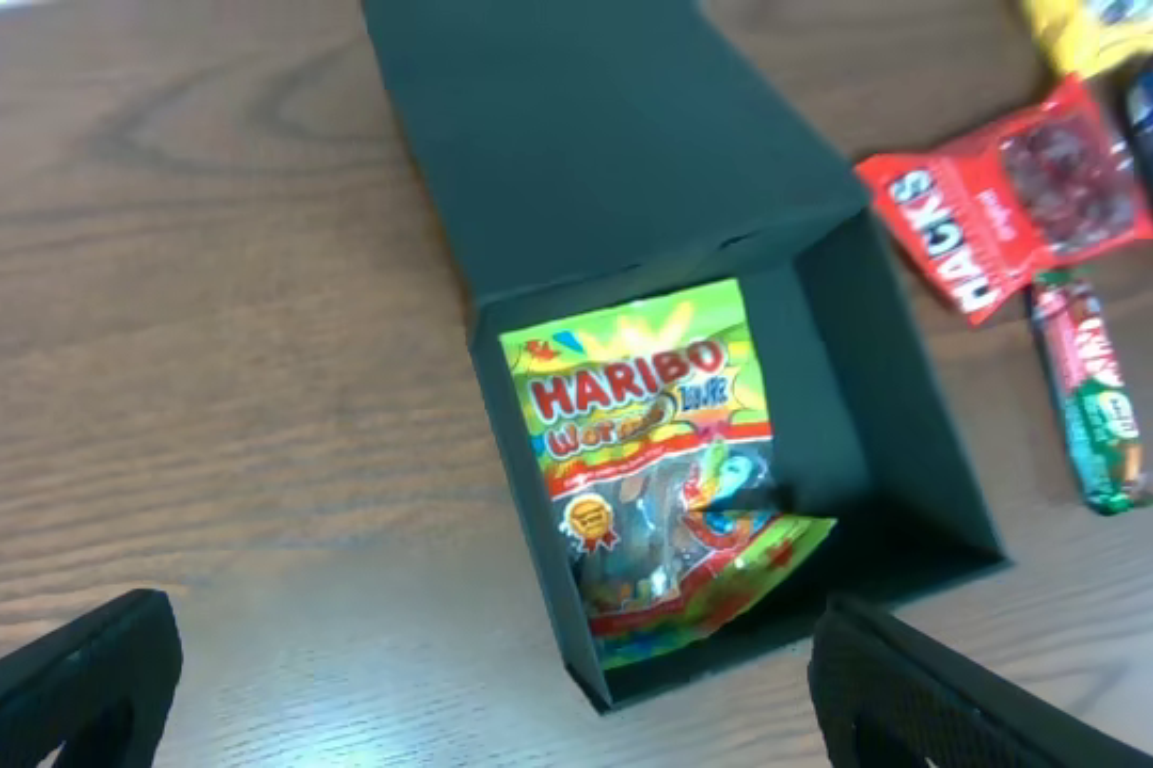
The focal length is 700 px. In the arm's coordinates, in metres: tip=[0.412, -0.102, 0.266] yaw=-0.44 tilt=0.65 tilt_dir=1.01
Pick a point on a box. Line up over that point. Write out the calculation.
Box: at (635, 180)
Spot straight below the gripper: (440, 543)
Error right in the image ≈ 0.091 m
Error up in the image ≈ 0.176 m
Image right, in the arm's axes = (cos(yaw), sin(yaw)) = (cos(-0.44), sin(-0.44)) = (0.905, -0.426)
Image up, in the arm's axes = (-sin(yaw), cos(yaw)) = (0.426, 0.905)
Move = error right × image right + error up × image up = 0.091 × (0.905, -0.426) + 0.176 × (0.426, 0.905) = (0.157, 0.121) m
New position = tip + move = (0.412, -0.102) + (0.157, 0.121) = (0.569, 0.019) m
Distance to move = √(0.157² + 0.121²) = 0.198 m
Lined up before moving (within 0.02 m)? 0.198 ≥ 0.02, so no
